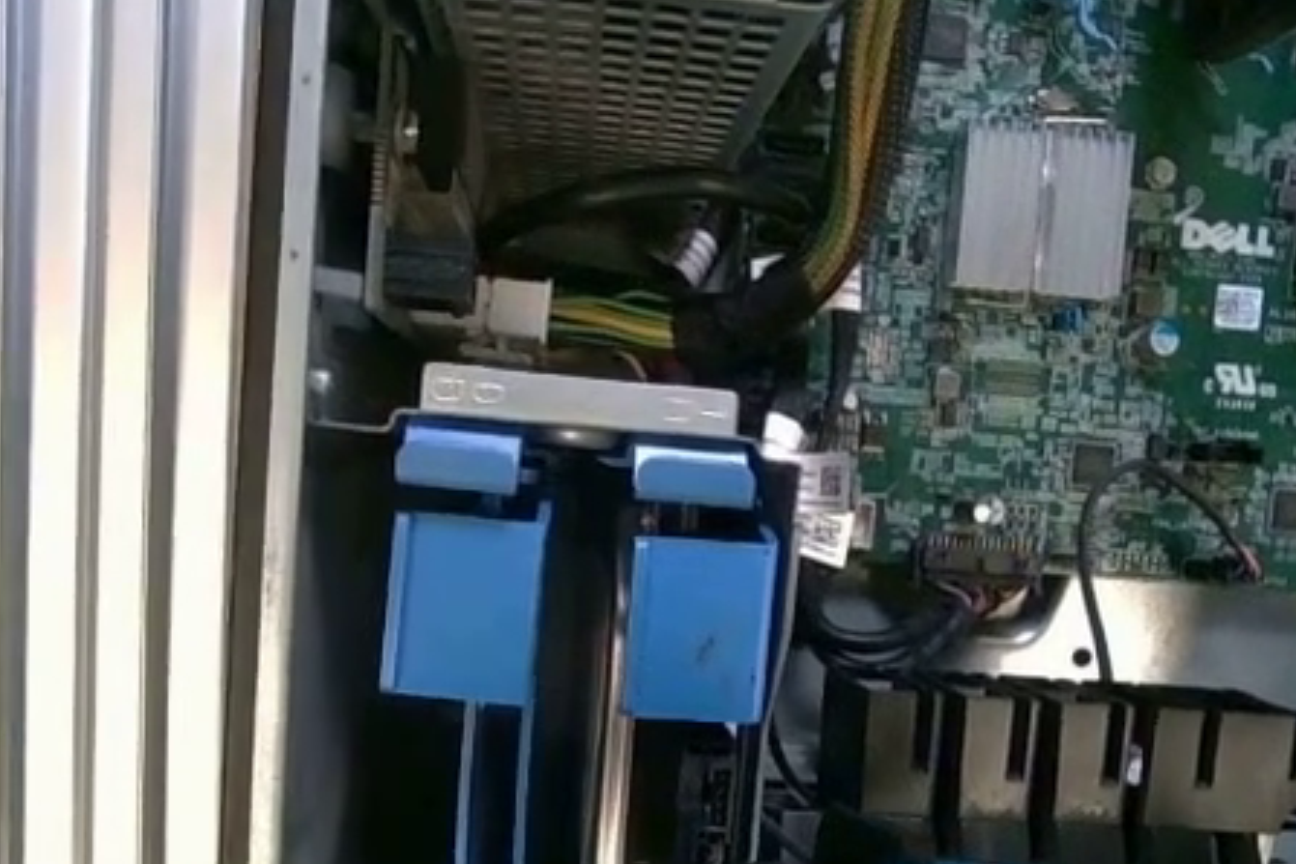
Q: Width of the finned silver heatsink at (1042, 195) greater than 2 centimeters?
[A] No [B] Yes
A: B
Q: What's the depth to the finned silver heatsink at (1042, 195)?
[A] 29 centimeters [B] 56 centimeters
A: A
